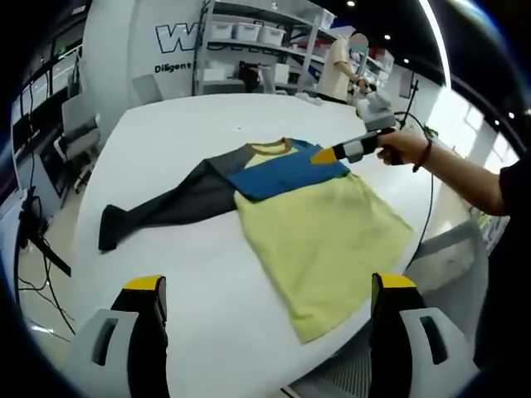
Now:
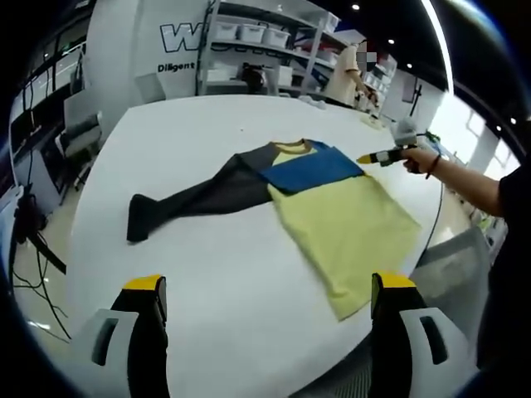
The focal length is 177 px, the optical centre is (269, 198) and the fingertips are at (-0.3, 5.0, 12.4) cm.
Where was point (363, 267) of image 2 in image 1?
[339, 280]
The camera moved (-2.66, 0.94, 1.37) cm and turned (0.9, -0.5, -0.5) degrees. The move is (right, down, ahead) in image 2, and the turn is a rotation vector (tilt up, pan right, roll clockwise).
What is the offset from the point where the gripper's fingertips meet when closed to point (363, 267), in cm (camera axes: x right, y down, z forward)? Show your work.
Match in image 1: (339, 280)
Lens distortion: too large to triangulate
Depth by eye: about 24.3 cm
Right of the camera: about 15.4 cm
Down from the camera: about 11.2 cm
From the fingertips = (right, down, depth) - fingertips = (15.4, 11.2, 24.3) - (-0.3, 5.0, 12.4) = (15.7, 6.2, 11.9) cm
If I closed now, would that point be between the fingertips? no
